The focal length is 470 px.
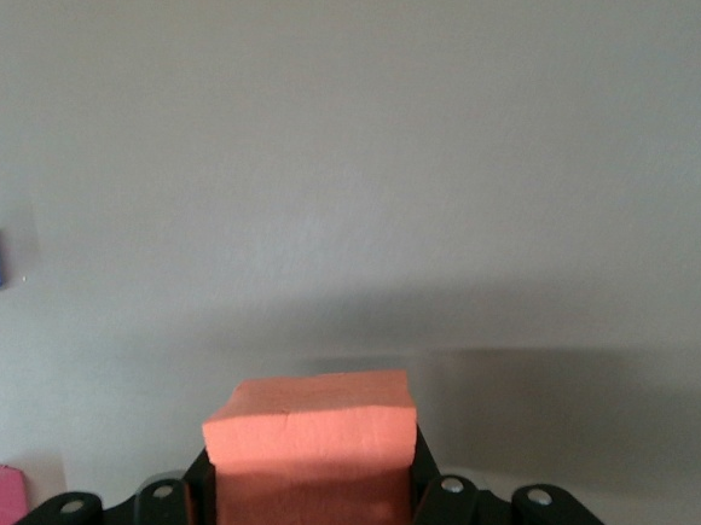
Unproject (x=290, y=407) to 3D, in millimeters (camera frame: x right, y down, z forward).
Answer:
(-17, 41, 130)

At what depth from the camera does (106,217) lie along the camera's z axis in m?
0.356

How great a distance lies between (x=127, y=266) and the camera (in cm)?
34.8

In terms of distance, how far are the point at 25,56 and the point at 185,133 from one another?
0.210m

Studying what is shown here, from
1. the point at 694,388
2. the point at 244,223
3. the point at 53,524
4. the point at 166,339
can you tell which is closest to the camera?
the point at 53,524

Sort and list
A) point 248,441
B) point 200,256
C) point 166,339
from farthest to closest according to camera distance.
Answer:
point 166,339, point 200,256, point 248,441

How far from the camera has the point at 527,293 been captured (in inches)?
8.16

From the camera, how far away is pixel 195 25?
0.297 m

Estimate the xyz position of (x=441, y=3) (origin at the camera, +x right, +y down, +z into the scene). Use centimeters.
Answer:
(4.3, -12.1, 21.9)

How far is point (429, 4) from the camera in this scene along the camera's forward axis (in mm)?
222

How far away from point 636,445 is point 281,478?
0.152m

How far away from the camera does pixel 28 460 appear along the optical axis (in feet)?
1.457

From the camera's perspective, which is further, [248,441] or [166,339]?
[166,339]

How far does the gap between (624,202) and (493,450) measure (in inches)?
4.93

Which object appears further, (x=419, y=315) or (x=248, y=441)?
(x=419, y=315)

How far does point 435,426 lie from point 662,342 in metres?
0.108

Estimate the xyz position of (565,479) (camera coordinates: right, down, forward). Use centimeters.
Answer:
(9.5, 9.6, 20.3)

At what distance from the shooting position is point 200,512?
11.9cm

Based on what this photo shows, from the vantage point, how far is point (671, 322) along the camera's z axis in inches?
7.14

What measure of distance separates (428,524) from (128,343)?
318 mm

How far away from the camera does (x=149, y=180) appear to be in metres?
0.329

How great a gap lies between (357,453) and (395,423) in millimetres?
13

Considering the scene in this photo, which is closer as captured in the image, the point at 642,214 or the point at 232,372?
the point at 642,214
